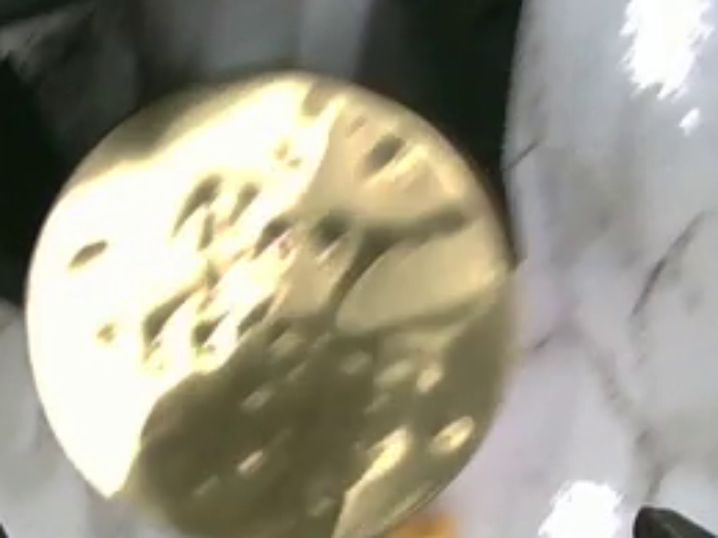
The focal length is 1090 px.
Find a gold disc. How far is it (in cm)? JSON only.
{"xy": [269, 296], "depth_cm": 17.9}
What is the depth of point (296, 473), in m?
0.18
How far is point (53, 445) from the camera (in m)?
0.26
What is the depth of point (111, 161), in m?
0.18
